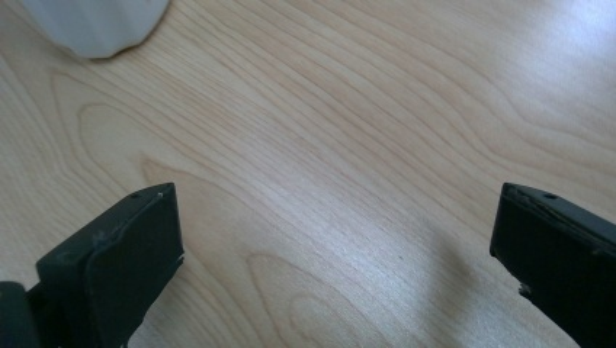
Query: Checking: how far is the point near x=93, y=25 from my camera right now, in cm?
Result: 13 cm
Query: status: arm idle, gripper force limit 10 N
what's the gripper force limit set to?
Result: The gripper force limit is 10 N.
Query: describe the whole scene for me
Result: The gripper's two dark fingers are open over a pale wood-grain surface, with nothing between them. A smooth white object with a slightly scalloped lower edge is cut off by the top left corner. Soft light reflects off the surface toward the upper right.
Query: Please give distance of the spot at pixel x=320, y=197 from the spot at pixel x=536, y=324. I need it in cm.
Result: 8 cm
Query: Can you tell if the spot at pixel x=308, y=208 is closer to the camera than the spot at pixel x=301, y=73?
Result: yes
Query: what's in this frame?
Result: A wrist camera view of a light wood-grain surface between two black gripper fingers, with part of a white object at the top left.
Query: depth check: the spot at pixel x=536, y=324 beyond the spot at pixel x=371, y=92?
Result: no
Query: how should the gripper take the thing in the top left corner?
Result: Reposition so all of it is in view first, then close gently around its sides.
